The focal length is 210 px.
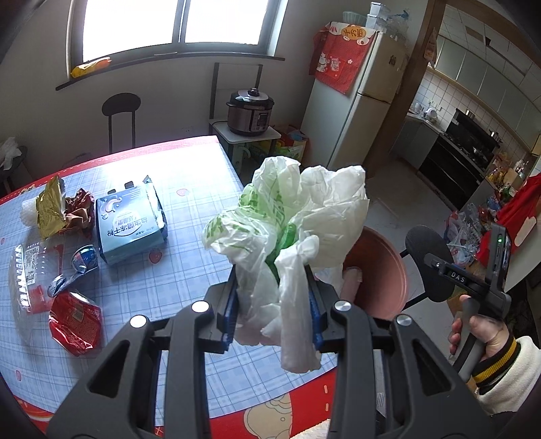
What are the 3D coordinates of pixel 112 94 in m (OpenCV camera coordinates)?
(-0.925, -0.717, 0.789)

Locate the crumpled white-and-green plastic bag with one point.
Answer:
(287, 216)

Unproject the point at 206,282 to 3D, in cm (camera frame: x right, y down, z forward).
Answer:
(-9.9, 10.1, 29.8)

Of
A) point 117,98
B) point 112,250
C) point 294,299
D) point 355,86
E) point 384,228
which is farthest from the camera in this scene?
point 384,228

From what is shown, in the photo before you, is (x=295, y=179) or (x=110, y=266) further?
(x=110, y=266)

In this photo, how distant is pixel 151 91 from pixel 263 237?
135.6 centimetres

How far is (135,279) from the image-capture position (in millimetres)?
269

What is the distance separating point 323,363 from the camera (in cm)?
23.7

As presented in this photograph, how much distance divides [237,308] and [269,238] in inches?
1.62

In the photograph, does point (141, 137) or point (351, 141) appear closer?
point (141, 137)

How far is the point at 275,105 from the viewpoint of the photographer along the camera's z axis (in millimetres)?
1548

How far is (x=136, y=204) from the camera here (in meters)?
0.32

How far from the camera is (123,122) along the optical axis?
961 millimetres

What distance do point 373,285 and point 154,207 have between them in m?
0.56

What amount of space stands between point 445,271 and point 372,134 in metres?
1.65

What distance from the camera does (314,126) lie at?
1.56 metres

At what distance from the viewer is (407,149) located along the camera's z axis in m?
2.55

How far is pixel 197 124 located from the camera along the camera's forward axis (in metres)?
1.33
